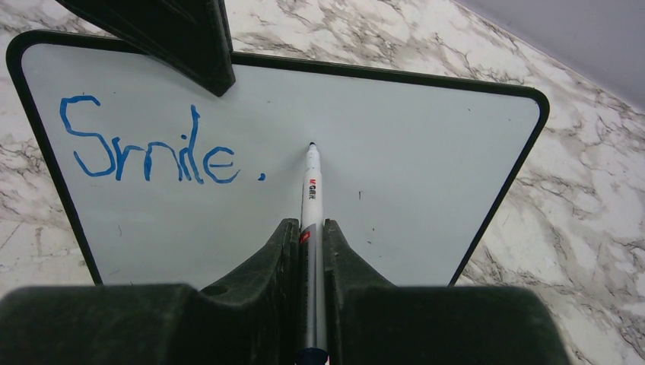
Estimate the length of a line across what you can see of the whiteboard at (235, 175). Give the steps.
Real size ≈ 29.7 cm
Edges: (44, 154), (497, 204)
Apparent size = sqrt((497 - 44)^2 + (204 - 154)^2) = 456 px
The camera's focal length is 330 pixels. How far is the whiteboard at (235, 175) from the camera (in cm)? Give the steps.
Distance from the camera = focal length * real size / apparent size = 330 * 29.7 / 456 = 21.5 cm
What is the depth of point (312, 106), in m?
0.186
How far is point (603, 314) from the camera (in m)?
0.378
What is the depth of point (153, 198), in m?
0.211
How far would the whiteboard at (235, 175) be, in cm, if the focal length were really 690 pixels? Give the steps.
Distance from the camera = focal length * real size / apparent size = 690 * 29.7 / 456 = 44.9 cm
